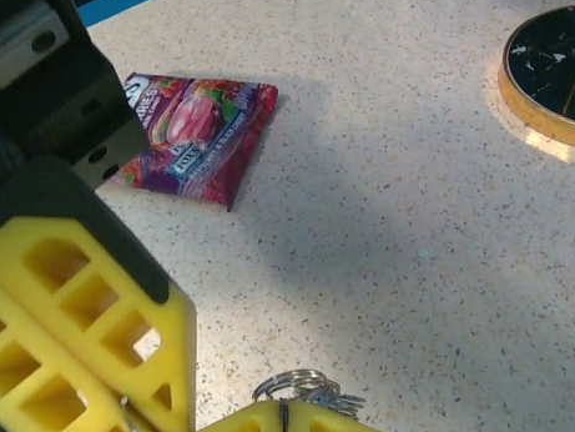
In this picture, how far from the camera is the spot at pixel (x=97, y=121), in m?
approximately 0.137 meters
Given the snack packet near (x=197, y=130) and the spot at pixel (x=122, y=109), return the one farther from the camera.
the snack packet near (x=197, y=130)
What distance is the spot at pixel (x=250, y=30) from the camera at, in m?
approximately 0.523 meters
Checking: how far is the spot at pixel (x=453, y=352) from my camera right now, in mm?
approximately 294 millimeters
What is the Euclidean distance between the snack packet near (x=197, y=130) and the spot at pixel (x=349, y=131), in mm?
approximately 126 millimeters
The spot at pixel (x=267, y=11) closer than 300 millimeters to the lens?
no
